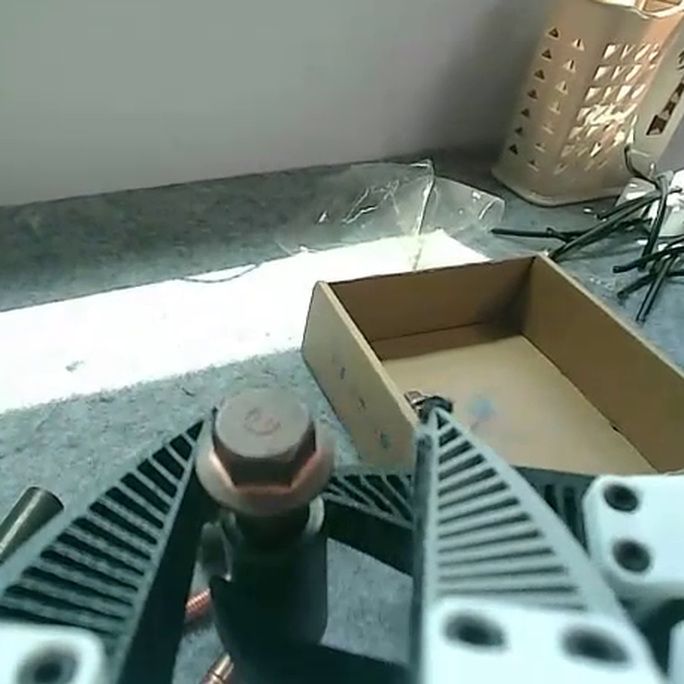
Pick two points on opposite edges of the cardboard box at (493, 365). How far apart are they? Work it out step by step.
Actual span ~ 17.7 cm
Opposite edges: (308, 365), (671, 365)
Span in pixels = 671 - 308 = 363 px
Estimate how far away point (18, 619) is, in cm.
8.2
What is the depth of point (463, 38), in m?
0.57
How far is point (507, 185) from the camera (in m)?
0.59
